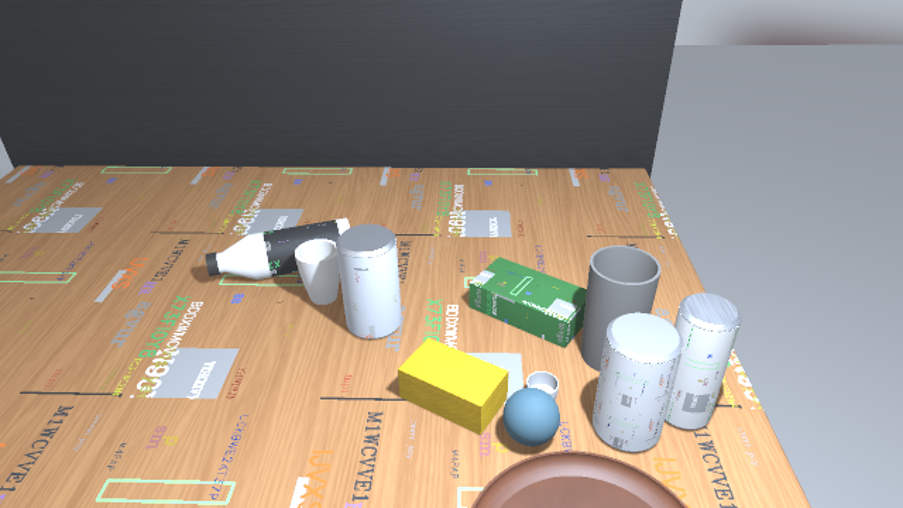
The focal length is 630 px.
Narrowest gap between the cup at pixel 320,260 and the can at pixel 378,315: 3 centimeters
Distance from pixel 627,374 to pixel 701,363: 8 centimeters
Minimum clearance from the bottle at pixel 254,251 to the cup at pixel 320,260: 2 centimeters
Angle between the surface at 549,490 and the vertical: 90 degrees
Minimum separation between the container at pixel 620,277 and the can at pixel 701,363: 4 centimeters
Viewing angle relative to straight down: 56 degrees
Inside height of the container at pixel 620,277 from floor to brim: 12 centimeters
